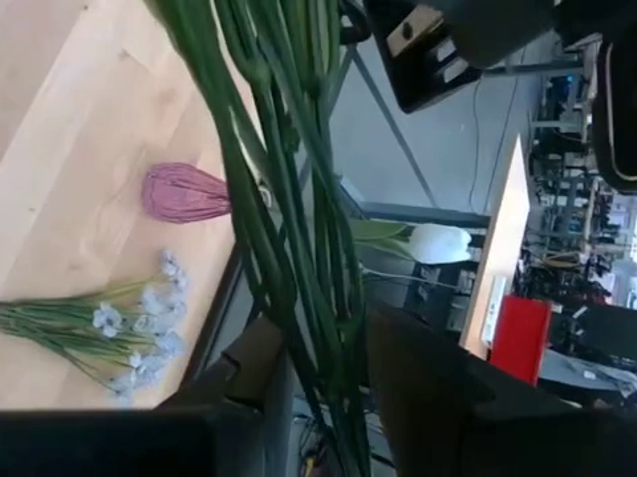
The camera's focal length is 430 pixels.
Which is farther away in this picture, the spot at (566, 288) or the spot at (236, 280)? spot at (566, 288)
What's the depth of the spot at (120, 317) in this frame (millimeters)? 438
depth check: the spot at (161, 296) beyond the spot at (585, 322)? no
Estimate the camera's range to the spot at (155, 261). Measure in millimeters. 488
